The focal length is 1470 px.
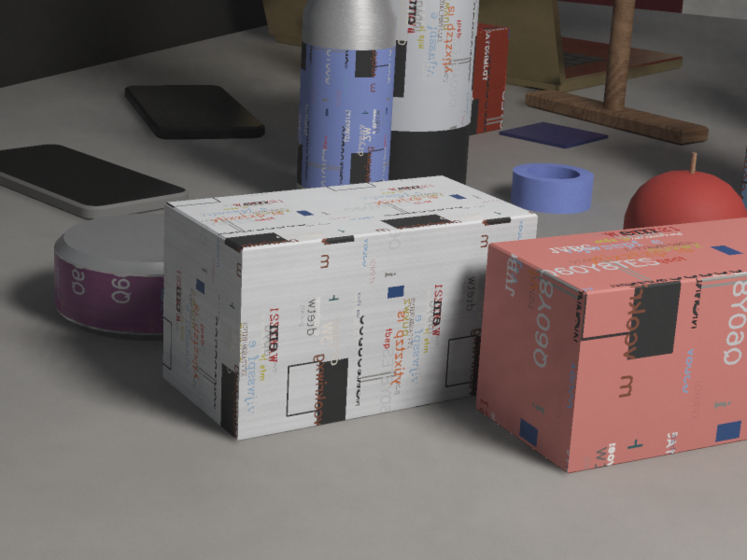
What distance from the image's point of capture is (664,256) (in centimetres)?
54.6

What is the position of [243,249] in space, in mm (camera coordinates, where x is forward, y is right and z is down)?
(509, -45, -11)

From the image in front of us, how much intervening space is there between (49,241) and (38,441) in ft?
0.823

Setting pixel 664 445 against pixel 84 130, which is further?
pixel 84 130

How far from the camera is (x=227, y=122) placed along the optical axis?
1021 mm

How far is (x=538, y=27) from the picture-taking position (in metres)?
1.218

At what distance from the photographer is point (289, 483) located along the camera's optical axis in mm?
501

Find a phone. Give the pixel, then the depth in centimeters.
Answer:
[192, 112], 104.8 centimeters

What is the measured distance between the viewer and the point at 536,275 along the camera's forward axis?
52.4 cm

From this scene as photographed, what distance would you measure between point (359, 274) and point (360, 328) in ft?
0.069

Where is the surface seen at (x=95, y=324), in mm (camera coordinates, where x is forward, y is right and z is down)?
(623, -118, 19)

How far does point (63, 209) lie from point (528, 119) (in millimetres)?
438

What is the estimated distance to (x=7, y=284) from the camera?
0.688 m

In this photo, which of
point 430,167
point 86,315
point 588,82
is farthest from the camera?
point 588,82

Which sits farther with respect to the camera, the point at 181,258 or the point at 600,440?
the point at 181,258

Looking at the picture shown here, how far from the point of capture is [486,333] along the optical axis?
559mm

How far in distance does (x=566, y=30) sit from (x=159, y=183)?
34.19 inches

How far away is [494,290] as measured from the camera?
1.807ft
